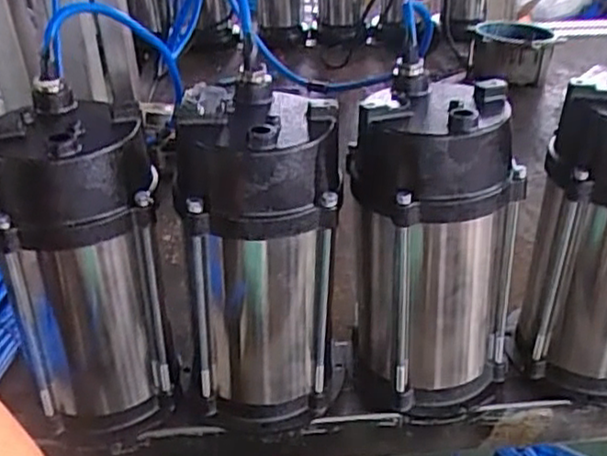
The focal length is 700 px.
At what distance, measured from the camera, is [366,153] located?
20.40 inches

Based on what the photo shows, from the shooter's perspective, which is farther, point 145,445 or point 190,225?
point 145,445

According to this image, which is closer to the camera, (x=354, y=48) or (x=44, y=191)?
(x=44, y=191)

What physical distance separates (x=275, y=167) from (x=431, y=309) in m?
0.17

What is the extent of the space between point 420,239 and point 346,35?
923mm

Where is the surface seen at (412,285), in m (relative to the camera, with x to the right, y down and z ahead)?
(0.083, 0.044, 0.528)

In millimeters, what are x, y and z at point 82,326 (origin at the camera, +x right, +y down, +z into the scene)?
(-169, 75, 541)

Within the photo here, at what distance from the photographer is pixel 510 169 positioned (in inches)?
19.74

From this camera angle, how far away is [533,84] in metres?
1.16

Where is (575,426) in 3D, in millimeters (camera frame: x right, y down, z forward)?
(239, 174, 605)

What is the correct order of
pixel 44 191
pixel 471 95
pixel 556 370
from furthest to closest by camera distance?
pixel 556 370
pixel 471 95
pixel 44 191

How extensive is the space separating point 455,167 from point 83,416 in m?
0.35

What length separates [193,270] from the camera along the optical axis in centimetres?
51.8

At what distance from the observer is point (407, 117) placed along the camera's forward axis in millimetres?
495

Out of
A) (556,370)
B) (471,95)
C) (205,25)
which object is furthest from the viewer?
(205,25)

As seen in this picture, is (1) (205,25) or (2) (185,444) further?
(1) (205,25)

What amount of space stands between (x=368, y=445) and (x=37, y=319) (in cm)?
29.2

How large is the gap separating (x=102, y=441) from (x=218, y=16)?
2.951ft

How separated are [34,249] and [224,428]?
215 mm

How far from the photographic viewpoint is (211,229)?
480 millimetres

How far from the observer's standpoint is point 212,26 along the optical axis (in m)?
1.29

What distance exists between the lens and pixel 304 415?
0.58 metres

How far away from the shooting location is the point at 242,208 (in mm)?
468
